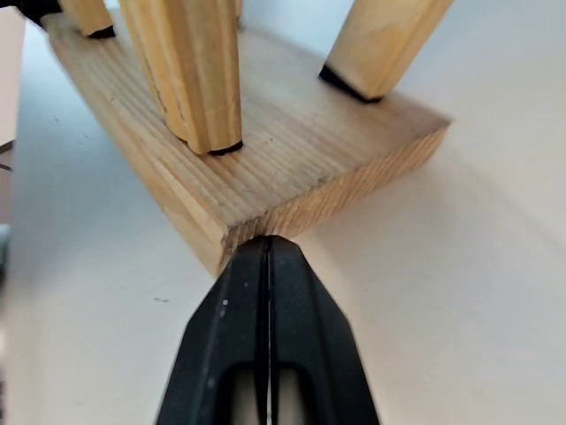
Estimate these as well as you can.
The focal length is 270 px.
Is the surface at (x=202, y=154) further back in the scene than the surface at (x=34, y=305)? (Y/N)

N.

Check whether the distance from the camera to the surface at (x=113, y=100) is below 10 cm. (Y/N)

N.

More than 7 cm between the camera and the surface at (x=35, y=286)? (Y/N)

Y.

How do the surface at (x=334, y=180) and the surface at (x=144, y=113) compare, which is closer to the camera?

The surface at (x=334, y=180).

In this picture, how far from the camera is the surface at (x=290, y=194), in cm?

9.8 cm.

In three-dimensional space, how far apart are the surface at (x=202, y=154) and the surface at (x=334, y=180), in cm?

5.5 cm.

